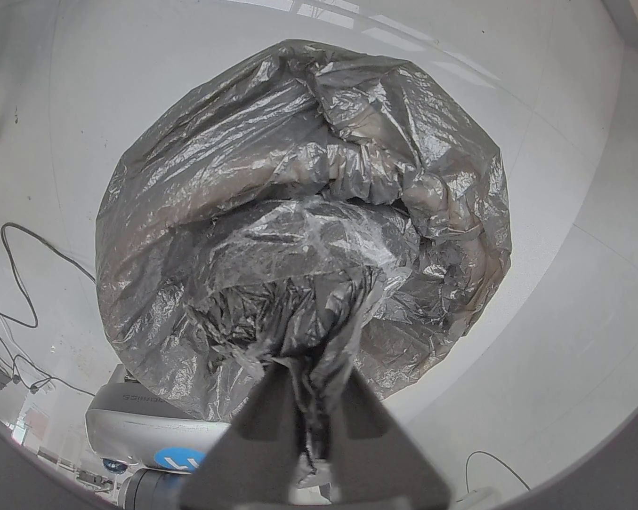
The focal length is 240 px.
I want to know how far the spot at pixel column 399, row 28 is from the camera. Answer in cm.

around 21.9 centimeters

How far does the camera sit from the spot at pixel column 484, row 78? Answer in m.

around 0.271 meters

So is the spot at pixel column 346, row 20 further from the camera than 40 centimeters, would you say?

no

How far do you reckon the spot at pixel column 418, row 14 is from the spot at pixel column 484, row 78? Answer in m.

around 0.148 meters

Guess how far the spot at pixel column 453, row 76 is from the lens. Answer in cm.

around 26.5 centimeters

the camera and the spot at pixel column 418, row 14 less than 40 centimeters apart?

yes

